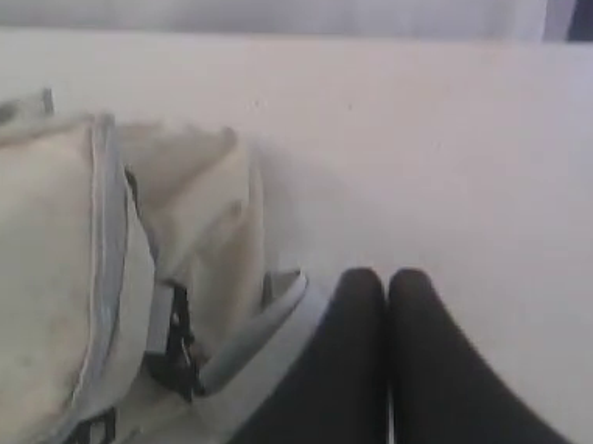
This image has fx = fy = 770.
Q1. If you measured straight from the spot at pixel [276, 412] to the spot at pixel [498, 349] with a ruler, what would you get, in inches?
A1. About 17.7 in.

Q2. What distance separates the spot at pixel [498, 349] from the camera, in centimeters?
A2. Depth: 50.6 cm.

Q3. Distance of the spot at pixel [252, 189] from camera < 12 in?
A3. no

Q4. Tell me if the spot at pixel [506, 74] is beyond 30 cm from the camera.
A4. yes

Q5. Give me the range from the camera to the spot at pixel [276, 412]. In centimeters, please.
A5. Roughly 8.2 cm.

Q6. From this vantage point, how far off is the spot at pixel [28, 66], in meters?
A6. Depth: 0.734 m.

